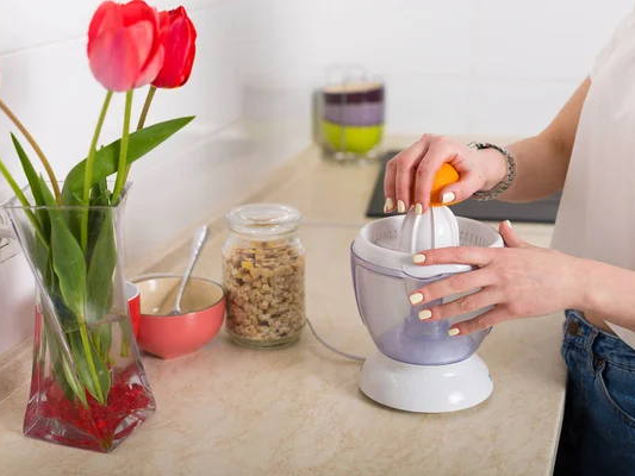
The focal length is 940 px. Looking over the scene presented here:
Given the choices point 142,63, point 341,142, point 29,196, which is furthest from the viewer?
point 341,142

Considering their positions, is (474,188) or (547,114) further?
(547,114)

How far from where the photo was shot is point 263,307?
3.91 feet

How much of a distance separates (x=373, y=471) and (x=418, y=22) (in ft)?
5.03

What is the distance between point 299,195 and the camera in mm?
1941

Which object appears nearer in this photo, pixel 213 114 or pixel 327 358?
pixel 327 358

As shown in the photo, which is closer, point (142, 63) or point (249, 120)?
point (142, 63)

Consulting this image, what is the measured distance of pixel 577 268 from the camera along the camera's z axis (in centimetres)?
100

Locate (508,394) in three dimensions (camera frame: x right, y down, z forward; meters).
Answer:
(0.23, 0.19, 1.11)

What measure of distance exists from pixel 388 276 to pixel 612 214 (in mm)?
376

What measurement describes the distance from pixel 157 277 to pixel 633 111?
25.6 inches

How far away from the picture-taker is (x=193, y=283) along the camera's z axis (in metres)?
1.26

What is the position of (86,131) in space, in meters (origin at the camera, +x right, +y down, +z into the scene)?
(-0.31, -0.14, 1.26)

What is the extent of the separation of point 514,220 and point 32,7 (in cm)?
100

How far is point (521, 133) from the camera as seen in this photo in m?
2.32

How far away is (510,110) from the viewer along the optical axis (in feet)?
7.57

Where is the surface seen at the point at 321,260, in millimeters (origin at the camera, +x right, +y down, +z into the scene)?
(6, 37, 1574)

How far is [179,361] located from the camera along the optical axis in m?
1.19

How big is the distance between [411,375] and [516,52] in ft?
4.55

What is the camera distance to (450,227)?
105 centimetres

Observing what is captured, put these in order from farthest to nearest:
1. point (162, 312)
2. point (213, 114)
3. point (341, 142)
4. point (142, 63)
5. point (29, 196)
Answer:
point (341, 142) → point (213, 114) → point (162, 312) → point (29, 196) → point (142, 63)

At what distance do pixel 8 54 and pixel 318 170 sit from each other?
1.13 metres

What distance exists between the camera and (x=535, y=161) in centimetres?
139
